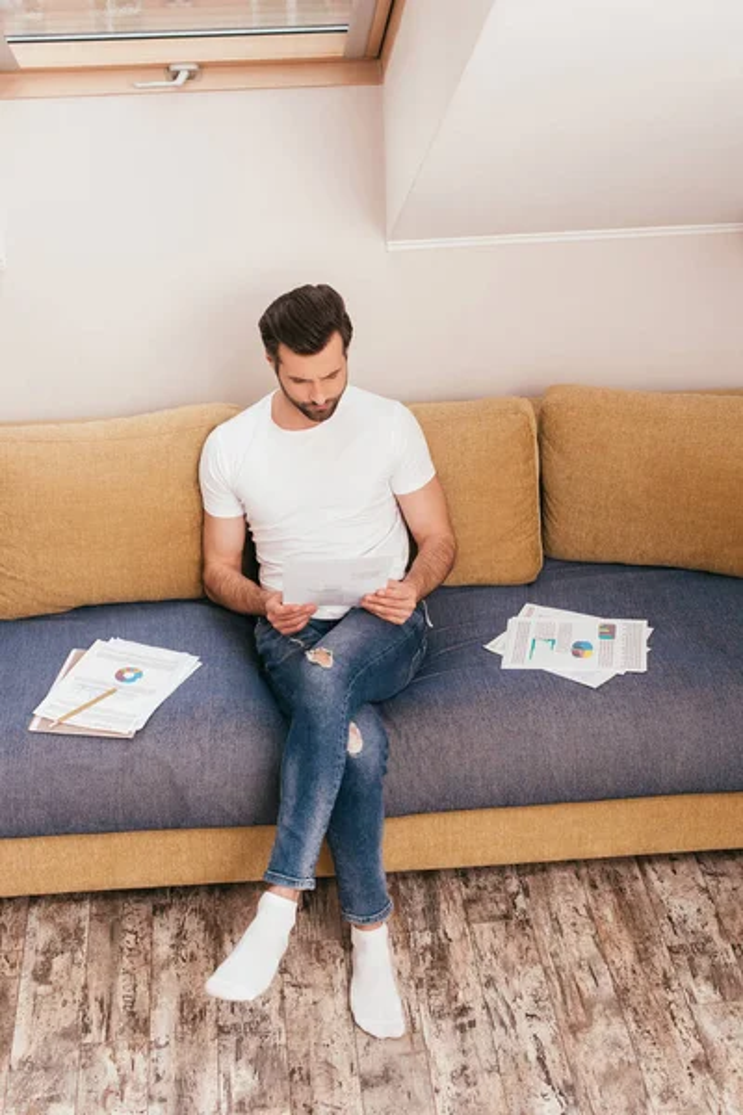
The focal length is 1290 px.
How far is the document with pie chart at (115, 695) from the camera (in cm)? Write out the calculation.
Edge pixels: (30, 729), (200, 663)
True size across the view ≈ 36.8 cm
Apparent size = √((200 − 30)² + (729 − 663)²) = 182 px
Distance = focal length × true size ÷ apparent size = 1290 × 36.8 ÷ 182 = 260.8 cm
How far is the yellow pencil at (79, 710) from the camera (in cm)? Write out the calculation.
Edge pixels: (51, 726), (116, 688)
True size across the view ≈ 14.6 cm
Apparent size = √((116 − 51)² + (726 − 688)²) = 75 px
Distance = focal length × true size ÷ apparent size = 1290 × 14.6 ÷ 75 = 251.1 cm
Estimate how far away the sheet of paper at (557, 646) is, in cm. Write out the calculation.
Edge pixels: (484, 646), (647, 670)
True size across the view ≈ 34.4 cm
Apparent size = √((647 − 484)² + (670 − 646)²) = 165 px
Distance = focal length × true size ÷ apparent size = 1290 × 34.4 ÷ 165 = 268.9 cm
